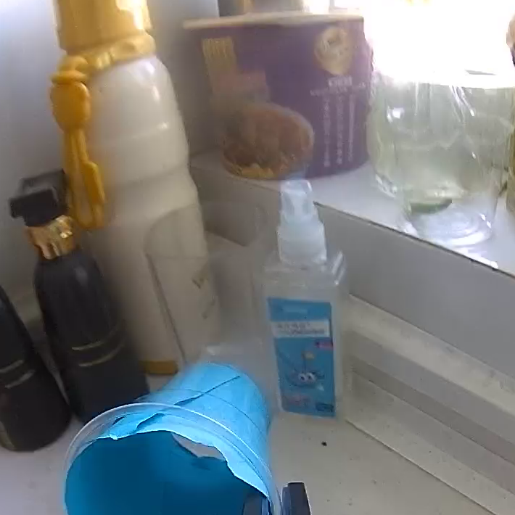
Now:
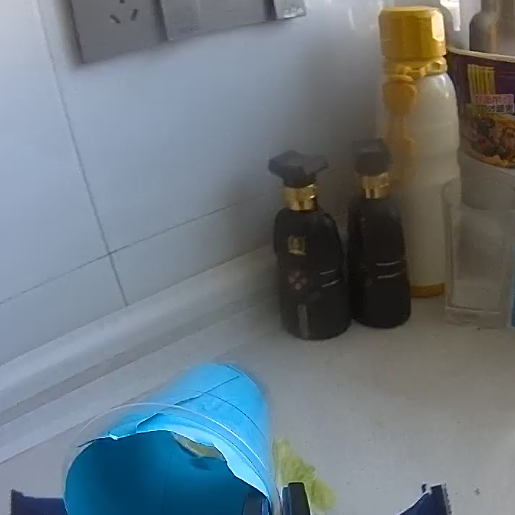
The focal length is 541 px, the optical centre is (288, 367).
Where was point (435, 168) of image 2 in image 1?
[144, 198]
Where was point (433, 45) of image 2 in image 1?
[119, 18]
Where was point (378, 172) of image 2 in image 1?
[51, 220]
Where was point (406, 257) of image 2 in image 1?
[124, 330]
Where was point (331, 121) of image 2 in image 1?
[21, 153]
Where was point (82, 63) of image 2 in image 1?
out of view
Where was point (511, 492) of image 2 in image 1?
out of view
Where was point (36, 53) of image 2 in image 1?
out of view
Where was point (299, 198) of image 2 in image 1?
out of view
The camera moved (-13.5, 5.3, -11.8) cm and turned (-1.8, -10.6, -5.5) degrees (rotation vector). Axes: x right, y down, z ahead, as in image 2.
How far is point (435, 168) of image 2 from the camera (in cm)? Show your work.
In image 1: (144, 198)
Lens distortion: too large to triangulate
Depth ≈ 40.2 cm
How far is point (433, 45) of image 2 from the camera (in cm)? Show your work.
In image 1: (119, 18)
Lens distortion: too large to triangulate
Depth ≈ 34.6 cm
